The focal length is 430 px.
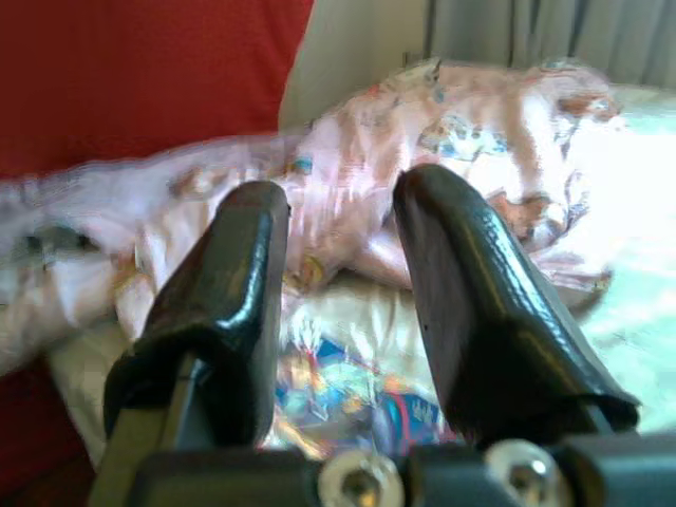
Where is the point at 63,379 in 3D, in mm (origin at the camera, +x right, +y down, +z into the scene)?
(-344, 168, 535)

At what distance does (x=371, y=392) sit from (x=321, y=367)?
0.203 feet

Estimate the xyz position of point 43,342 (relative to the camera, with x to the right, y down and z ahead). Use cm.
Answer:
(-36.6, 12.0, 53.0)

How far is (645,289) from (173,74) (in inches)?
31.01

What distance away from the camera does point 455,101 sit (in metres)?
1.074

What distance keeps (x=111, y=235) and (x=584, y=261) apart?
640 mm

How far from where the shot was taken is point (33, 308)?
522 millimetres

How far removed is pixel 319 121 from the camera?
948 millimetres

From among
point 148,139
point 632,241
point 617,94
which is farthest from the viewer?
point 617,94

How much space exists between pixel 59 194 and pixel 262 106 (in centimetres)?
42.3

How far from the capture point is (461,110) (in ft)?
3.364

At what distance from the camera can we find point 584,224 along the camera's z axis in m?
0.606

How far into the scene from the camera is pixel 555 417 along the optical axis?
65 mm

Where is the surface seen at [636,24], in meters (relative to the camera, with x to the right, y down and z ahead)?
(0.843, -0.623, 1.184)

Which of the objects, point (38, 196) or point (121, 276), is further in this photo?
point (38, 196)

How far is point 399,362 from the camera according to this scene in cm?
47.8

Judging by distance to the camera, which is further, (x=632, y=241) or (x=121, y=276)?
(x=632, y=241)

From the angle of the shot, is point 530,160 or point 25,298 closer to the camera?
point 25,298

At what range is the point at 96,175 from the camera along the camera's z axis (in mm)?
714

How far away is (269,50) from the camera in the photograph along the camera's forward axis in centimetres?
81.8

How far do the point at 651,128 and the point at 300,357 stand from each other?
3.263 ft

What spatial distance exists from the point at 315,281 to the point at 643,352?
1.299 feet

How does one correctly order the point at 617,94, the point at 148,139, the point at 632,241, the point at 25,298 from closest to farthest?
1. the point at 25,298
2. the point at 632,241
3. the point at 148,139
4. the point at 617,94
